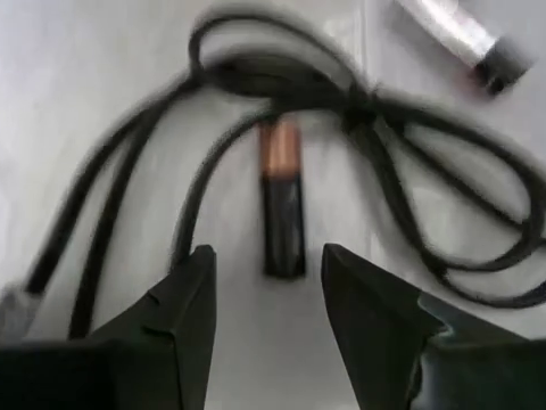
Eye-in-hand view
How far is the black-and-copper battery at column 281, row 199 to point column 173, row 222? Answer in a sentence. Point column 173, row 222 lies at a distance from the black-and-copper battery at column 281, row 199 of about 3.7 cm.
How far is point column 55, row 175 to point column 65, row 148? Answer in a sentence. Point column 65, row 148 lies at a distance from point column 55, row 175 of about 1.0 cm.
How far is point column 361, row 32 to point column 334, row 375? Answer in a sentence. Point column 334, row 375 lies at a distance from point column 361, row 32 of about 11.9 cm.
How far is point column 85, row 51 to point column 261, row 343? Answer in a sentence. Point column 261, row 343 lies at a distance from point column 85, row 51 of about 12.3 cm.
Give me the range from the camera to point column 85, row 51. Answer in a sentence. Measured from the camera, point column 85, row 51 is 13.4 cm away.
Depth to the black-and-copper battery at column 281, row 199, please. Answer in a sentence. The distance from the camera to the black-and-copper battery at column 281, row 199 is 11.8 cm.
